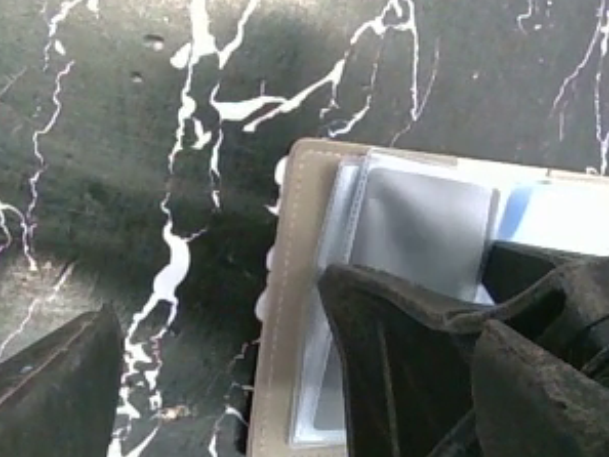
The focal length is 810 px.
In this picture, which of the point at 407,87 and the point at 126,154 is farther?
the point at 407,87

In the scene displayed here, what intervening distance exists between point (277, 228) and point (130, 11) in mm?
75

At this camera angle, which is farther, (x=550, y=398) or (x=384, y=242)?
(x=384, y=242)

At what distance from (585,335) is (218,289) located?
0.410ft

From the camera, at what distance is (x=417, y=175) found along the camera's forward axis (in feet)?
0.82

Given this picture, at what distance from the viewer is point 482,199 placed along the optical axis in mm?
260

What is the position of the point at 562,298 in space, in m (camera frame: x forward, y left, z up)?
(0.139, -0.045, -0.012)

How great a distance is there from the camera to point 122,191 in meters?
0.21

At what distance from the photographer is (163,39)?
0.690ft

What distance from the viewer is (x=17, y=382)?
4.25 inches

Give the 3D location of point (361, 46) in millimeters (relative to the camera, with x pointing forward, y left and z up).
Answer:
(239, -17, 54)

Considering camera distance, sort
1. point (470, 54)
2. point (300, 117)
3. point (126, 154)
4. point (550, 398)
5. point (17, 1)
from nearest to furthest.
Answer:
point (550, 398)
point (17, 1)
point (126, 154)
point (300, 117)
point (470, 54)

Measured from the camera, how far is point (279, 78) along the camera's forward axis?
229 millimetres

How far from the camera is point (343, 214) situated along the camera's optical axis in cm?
24.7

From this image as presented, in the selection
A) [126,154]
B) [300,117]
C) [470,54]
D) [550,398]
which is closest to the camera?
[550,398]

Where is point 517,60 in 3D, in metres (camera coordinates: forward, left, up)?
(0.268, -0.071, 0.056)

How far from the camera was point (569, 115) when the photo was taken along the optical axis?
28.5cm

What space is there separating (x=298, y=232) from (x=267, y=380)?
0.05m

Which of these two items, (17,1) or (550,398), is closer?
(550,398)

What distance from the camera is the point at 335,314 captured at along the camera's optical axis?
235 mm

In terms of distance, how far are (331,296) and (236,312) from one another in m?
0.03

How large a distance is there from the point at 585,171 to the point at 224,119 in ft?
0.47

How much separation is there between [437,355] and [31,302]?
106mm
